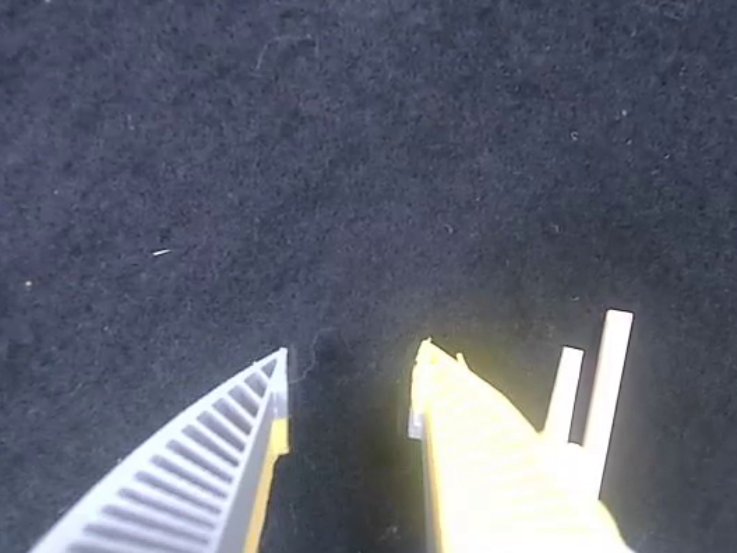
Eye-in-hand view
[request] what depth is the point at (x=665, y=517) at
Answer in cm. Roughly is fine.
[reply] 15 centimeters.
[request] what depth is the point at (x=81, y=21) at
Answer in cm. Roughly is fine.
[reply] 13 centimeters.
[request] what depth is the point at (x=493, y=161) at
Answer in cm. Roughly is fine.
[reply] 14 centimeters.
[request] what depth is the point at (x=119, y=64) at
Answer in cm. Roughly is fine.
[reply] 13 centimeters.
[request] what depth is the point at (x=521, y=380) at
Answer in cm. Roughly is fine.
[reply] 15 centimeters.
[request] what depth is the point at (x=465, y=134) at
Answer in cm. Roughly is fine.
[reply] 14 centimeters.
